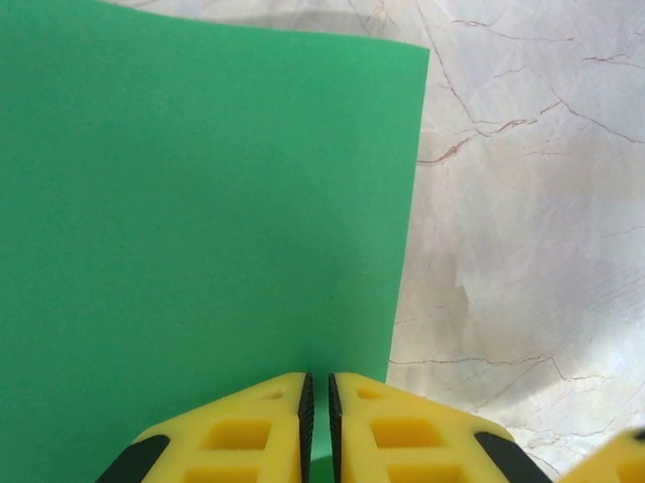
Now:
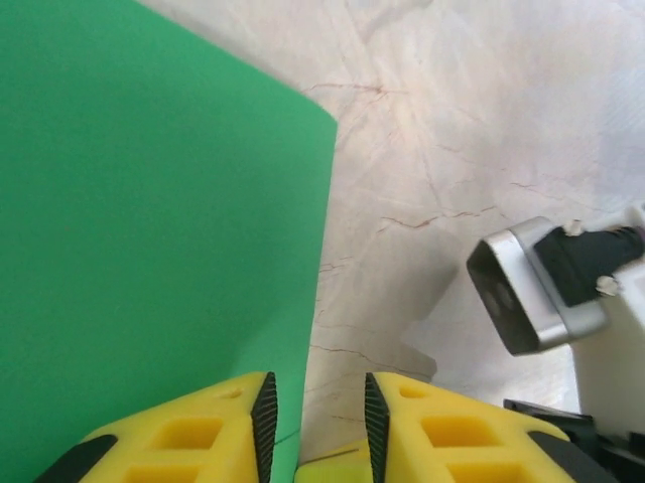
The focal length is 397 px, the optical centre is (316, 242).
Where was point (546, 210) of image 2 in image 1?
[642, 90]
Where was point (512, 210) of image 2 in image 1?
[588, 102]
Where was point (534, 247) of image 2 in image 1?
moved
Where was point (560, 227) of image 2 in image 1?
moved
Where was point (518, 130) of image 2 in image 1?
out of view
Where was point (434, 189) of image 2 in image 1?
[459, 95]
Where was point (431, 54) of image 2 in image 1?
out of view
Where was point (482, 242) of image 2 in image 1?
moved
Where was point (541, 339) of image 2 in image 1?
moved
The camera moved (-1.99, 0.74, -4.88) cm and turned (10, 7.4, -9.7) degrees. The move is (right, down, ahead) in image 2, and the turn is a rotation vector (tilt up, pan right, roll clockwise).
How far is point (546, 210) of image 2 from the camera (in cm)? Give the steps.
In image 1: (642, 90)
Lens distortion: small
Corrected for the turn = (642, 90) rotated by (-10, -7.4, 9.7) degrees = (567, 220)
Disparity in x = 567 - 546 = 21 px
Pixels from centre = 567 - 316 = 251 px
Depth = (focal length * move right - pixels from centre * move ahead) / disparity = (397 * (-1.99) - 251 * (-4.88)) / 21 = (-790.03 - (-1224.88)) / 21 = 434.85 / 21 = 20.7 cm
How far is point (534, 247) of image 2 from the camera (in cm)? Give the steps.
In image 1: it moved, so can't triangulate
Estimated depth ≈ 12.4 cm
